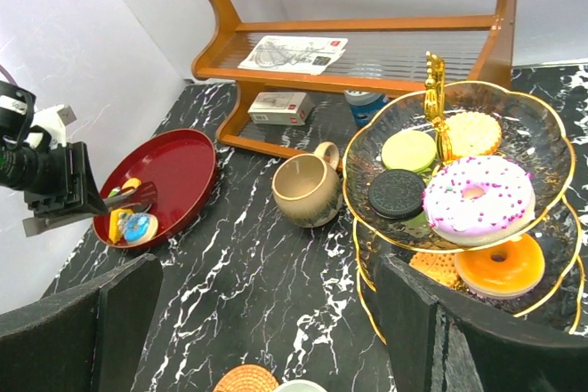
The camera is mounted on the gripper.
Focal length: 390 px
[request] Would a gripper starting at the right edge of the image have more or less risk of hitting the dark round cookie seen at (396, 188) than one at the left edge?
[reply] More.
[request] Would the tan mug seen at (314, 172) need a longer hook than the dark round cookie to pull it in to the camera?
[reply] Yes.
